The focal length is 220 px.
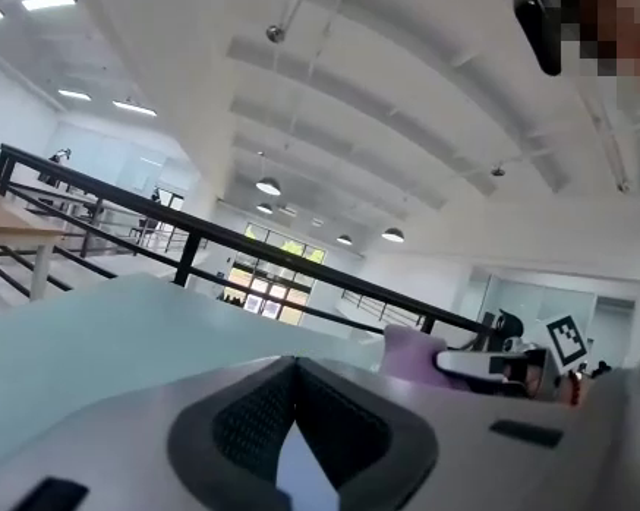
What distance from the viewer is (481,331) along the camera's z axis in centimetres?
140.3

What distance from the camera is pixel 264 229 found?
22.812 feet

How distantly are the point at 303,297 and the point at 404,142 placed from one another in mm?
5344

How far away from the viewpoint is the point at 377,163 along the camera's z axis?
4797mm

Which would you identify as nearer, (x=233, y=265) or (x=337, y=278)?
(x=337, y=278)

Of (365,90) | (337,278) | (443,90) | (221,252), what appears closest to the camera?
(337,278)

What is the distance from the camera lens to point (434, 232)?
5.66 meters

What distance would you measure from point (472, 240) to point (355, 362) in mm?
5427

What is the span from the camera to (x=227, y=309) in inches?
27.72

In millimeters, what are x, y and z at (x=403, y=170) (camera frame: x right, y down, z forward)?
(1932, -1924, 4800)

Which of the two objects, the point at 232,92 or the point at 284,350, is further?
the point at 232,92

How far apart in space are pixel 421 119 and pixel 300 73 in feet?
6.77

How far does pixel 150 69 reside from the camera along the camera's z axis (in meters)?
1.51

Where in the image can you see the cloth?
(412, 356)

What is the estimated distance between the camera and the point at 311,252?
718.7cm

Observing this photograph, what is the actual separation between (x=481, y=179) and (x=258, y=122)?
475.6 cm

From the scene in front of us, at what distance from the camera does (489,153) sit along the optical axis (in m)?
3.28

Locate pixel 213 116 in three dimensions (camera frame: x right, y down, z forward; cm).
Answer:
(-195.0, -264.7, 345.0)
